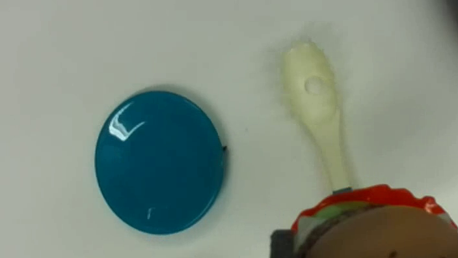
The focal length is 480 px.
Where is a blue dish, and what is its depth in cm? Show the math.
Position in the image: (159, 152)
Endpoints: (159, 91), (159, 234)
Span in the image = 234 − 91 = 143 px
Actual span ≈ 9.9 cm
Depth = focal length × actual span / span in the image = 480 × 9.9 / 143 = 33.2 cm
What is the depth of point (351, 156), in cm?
30.9
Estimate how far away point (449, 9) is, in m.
0.289
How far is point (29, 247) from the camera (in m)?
0.372
